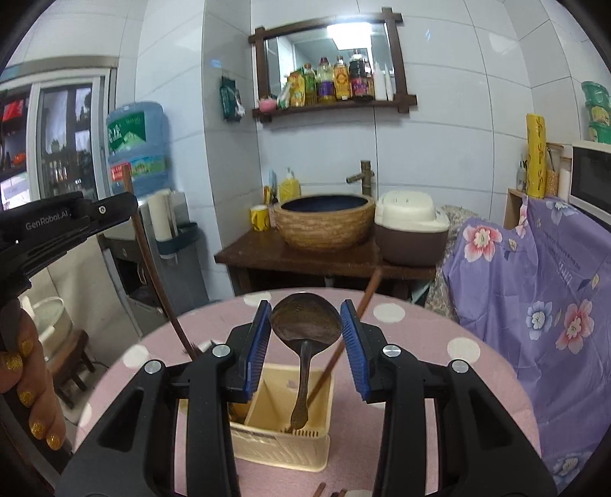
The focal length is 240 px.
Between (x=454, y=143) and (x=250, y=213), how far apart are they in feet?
3.353

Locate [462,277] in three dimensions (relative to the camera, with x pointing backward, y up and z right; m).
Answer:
(-0.573, -0.091, 0.458)

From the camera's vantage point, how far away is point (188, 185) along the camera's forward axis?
2.825ft

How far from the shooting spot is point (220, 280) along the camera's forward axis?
3.295 feet

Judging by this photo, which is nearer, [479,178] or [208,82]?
[208,82]

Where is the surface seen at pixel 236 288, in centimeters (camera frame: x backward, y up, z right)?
(-100.9, -18.8, -31.1)

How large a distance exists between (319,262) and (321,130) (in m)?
0.653

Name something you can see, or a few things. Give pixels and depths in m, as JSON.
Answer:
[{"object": "cream holder", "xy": [283, 447], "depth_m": 0.149}, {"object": "round pink bench", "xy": [484, 388], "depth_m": 0.047}, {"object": "brown wooden spoon", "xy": [306, 319], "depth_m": 0.113}]

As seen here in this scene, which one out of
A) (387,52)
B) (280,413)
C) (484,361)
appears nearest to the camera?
(280,413)

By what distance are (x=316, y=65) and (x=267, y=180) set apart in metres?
0.651

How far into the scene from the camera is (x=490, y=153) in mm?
779

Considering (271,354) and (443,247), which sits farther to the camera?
(443,247)

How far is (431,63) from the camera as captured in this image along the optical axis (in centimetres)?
70.6

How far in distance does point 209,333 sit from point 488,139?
4.263 feet

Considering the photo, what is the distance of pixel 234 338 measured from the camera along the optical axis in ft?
0.277

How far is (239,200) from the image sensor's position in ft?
3.334

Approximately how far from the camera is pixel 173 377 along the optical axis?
6.3cm

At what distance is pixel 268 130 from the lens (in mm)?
1079
